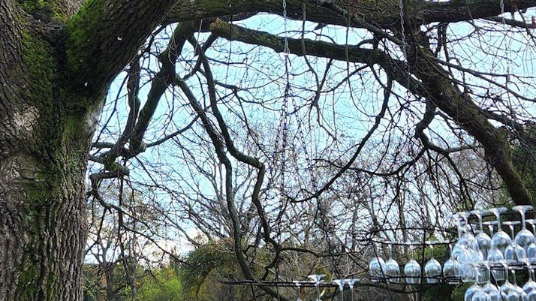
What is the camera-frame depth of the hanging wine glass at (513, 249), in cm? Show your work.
Opposite edges: (510, 235), (516, 267)
Actual span across the view ≈ 26.1 cm
Span in the image = √((516 − 510)² + (267 − 235)²) = 33 px
Focal length ≈ 880 px
Distance from the camera = focal length × actual span ÷ span in the image = 880 × 26.1 ÷ 33 = 696.0 cm
